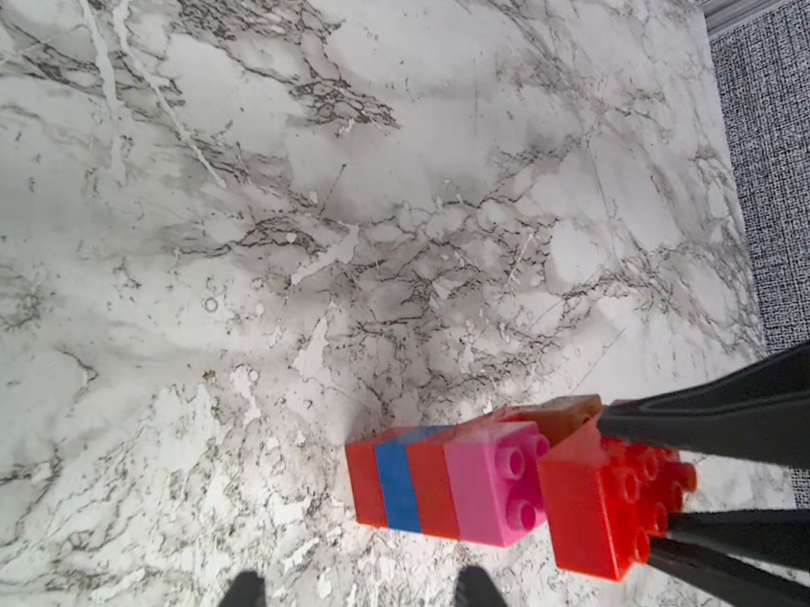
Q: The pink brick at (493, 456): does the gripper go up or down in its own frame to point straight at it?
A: down
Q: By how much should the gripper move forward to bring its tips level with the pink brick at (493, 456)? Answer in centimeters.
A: 7.3 centimeters
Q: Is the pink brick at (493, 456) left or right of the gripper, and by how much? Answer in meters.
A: right by 0.045 meters
